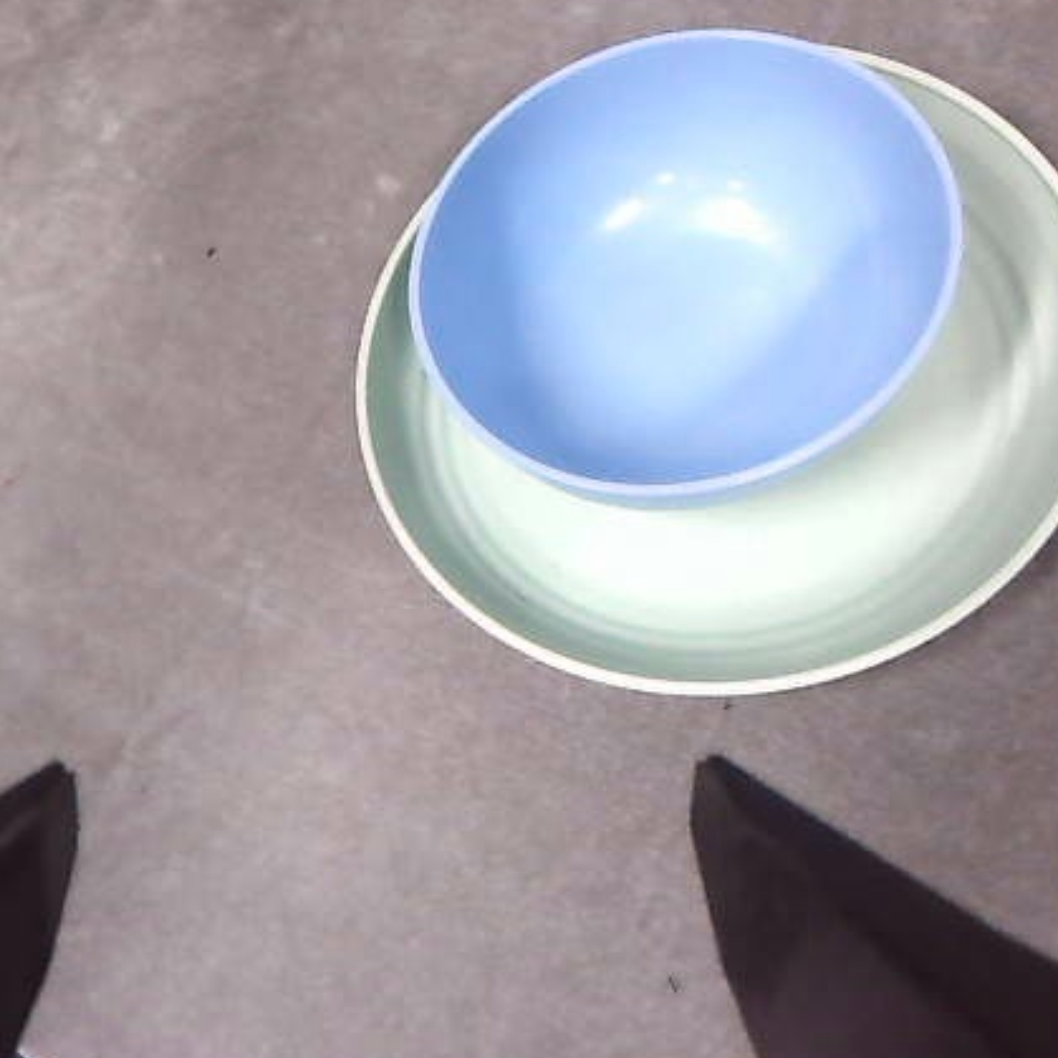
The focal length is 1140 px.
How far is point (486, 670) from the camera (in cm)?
33.2
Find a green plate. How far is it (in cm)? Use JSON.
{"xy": [804, 579], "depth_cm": 31.1}
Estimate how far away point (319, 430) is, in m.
0.376
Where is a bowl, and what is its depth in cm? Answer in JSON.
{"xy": [685, 261], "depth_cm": 35.9}
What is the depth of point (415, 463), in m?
0.348
